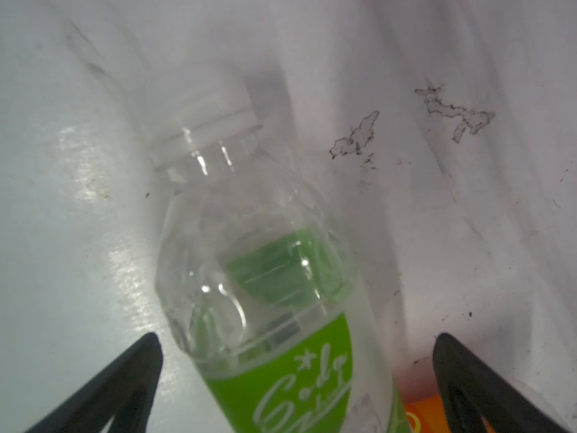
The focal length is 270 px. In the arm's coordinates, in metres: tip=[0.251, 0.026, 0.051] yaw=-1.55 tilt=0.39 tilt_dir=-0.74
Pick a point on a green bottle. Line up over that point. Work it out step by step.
Green bottle: at (257, 335)
Going straight down, the gripper lands at: (300, 349)
Gap right in the image ≈ -0.017 m
Gap up in the image ≈ 0.024 m
Image right, in the arm's axes = (cos(yaw), sin(yaw)) = (cos(-1.55), sin(-1.55)) = (0.021, -1.000)
Image up, in the arm's axes = (-sin(yaw), cos(yaw)) = (1.000, 0.021)
Move = gap right × image right + gap up × image up = -0.017 × (0.021, -1.000) + 0.024 × (1.000, 0.021) = (0.024, 0.018) m
Goal = tip + move = (0.251, 0.026) + (0.024, 0.018) = (0.275, 0.044) m
Distance to move = √(0.024² + 0.018²) = 0.030 m
Lined up already (within 0.02 m)? 0.030 ≥ 0.02, so no
